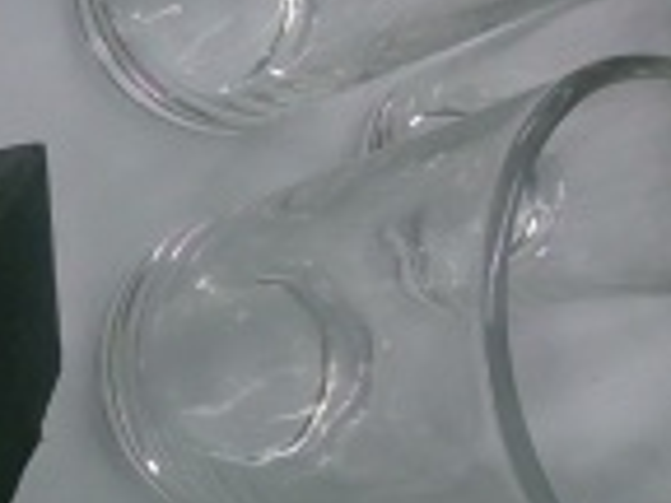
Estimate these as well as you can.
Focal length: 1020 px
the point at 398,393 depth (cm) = 11
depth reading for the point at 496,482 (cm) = 10
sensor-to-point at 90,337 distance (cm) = 19
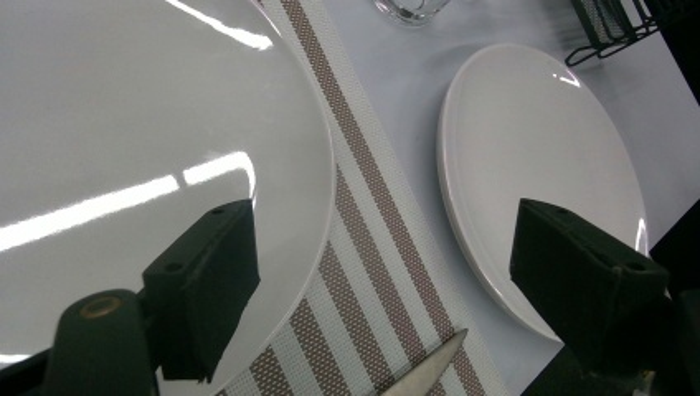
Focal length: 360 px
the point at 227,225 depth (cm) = 8
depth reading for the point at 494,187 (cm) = 23
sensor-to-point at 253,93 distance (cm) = 17
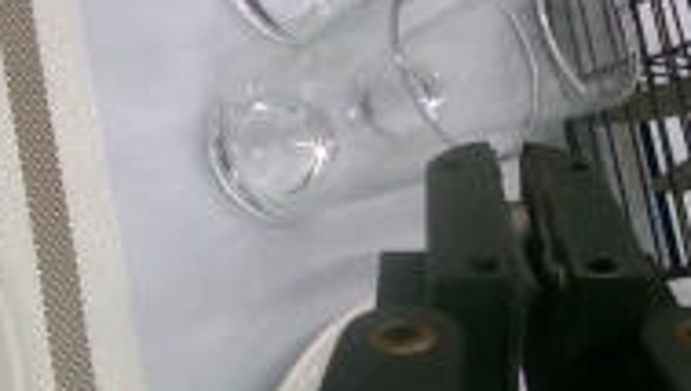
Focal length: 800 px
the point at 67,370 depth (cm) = 25
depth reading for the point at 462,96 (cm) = 27
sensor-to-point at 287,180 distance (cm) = 28
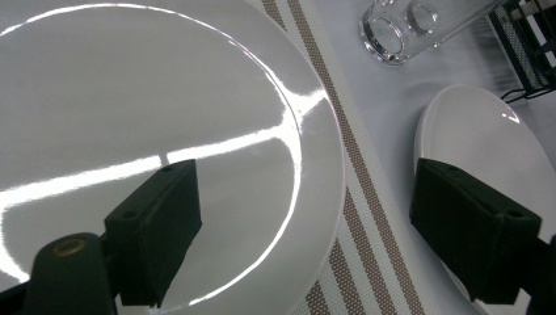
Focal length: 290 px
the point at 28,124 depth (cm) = 12
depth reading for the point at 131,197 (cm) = 7
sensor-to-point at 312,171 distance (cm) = 17
